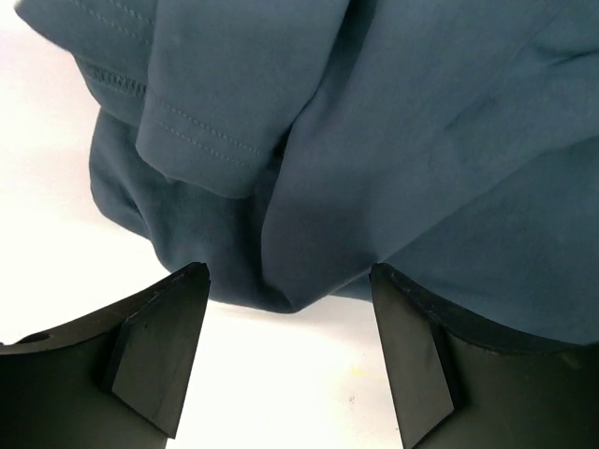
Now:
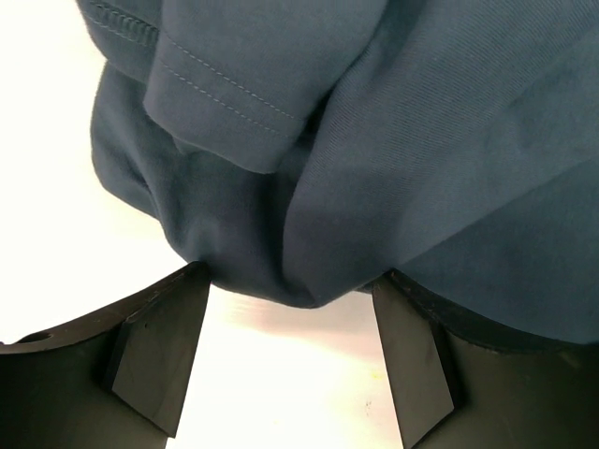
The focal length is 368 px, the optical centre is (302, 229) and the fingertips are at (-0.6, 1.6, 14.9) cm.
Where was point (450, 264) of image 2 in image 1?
[411, 267]
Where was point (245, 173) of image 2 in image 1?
[224, 198]
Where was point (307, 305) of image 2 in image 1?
[285, 311]
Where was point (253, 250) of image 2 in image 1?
[235, 263]
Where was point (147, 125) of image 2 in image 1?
[138, 158]
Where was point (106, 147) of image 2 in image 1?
[102, 178]
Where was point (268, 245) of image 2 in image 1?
[249, 258]
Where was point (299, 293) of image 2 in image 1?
[278, 300]
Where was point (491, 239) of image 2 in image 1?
[446, 244]
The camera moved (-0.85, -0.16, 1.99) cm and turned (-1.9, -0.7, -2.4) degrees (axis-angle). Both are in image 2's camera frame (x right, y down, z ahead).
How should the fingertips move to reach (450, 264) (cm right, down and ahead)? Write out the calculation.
In image 1: (411, 267)
Lens distortion: small
Without the rotation = (411, 267) rotated by (1.9, 0.7, 2.4) degrees = (414, 259)
Shift in x = 414 − 450 = -36 px
Pixels from centre = 414 − 302 = 112 px
Depth = (focal length × move right − pixels from centre × move ahead) / shift = (368 × (-0.85) − 112 × 1.99) / (-36) = (-312.8 − 222.88) / (-36) = -535.68 / (-36) = 14.9 cm
Right of the camera = (x − centre x) × depth / focal length = (450 − 302) × 14.9 / 368 = 6.0 cm
Down from the camera = (y − centre y) × depth / focal length = (264 − 229) × 14.9 / 368 = 1.4 cm
From the fingertips = (right, down, depth) − fingertips = (6.0, 1.4, 14.9) − (-0.6, 1.6, 14.9) = (6.6, -0.2, 0.0) cm
Between the fingers? no
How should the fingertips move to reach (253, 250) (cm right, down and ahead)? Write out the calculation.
In image 1: (235, 263)
Lens distortion: small
Without the rotation = (235, 263) rotated by (1.9, 0.7, 2.4) degrees = (239, 248)
Shift in x = 239 − 253 = -14 px
Pixels from centre = 239 − 302 = -63 px
Depth = (focal length × move right − pixels from centre × move ahead) / shift = (368 × (-0.85) − (-63) × 1.99) / (-14) = (-312.8 − (-125.37)) / (-14) = -187.43 / (-14) = 13.4 cm
Right of the camera = (x − centre x) × depth / focal length = (253 − 302) × 13.4 / 368 = -1.8 cm
Down from the camera = (y − centre y) × depth / focal length = (250 − 229) × 13.4 / 368 = 0.8 cm
From the fingertips = (right, down, depth) − fingertips = (-1.8, 0.8, 13.4) − (-0.6, 1.6, 14.9) = (-1.2, -0.8, -1.5) cm
Between the fingers? maybe
